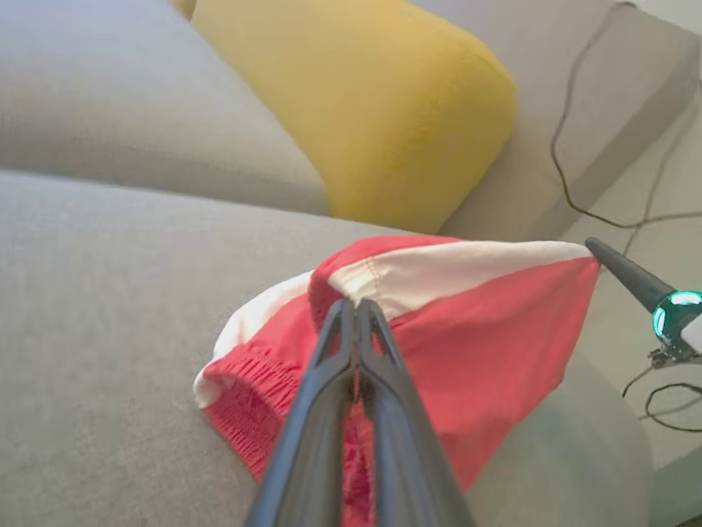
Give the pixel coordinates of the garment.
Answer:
[493,330]

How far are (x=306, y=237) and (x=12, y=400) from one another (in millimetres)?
273

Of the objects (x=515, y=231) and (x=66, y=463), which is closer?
(x=66, y=463)

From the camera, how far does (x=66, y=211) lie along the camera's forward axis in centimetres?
23.6

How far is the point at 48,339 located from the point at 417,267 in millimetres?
174

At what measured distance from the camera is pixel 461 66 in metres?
0.609

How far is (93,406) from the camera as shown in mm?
152

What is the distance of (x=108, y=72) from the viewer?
1.598ft

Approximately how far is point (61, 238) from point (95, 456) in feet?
0.465

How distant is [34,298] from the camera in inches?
6.93

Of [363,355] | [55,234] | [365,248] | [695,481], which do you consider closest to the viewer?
[363,355]

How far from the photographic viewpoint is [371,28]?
71.0 centimetres

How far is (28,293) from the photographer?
177mm

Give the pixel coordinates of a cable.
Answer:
[554,151]

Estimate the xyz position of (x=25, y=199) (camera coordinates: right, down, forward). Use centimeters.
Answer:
(-21.0, -4.2, 22.7)

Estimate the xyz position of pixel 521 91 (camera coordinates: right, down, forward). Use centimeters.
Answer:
(37.7, -38.0, 78.7)

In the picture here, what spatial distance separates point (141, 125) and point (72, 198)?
0.804 ft

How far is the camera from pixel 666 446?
0.712m
